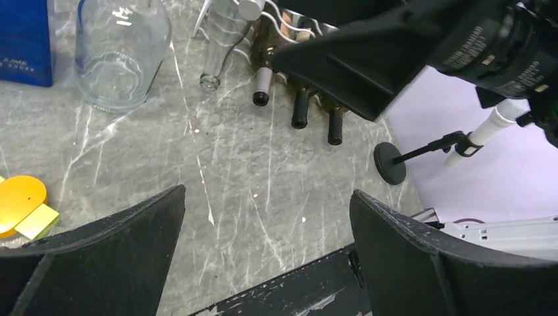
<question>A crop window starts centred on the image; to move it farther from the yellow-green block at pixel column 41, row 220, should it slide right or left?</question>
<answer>right</answer>
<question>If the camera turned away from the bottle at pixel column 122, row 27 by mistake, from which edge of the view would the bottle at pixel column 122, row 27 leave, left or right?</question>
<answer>left</answer>
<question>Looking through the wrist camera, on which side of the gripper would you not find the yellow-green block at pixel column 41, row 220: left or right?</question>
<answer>right</answer>
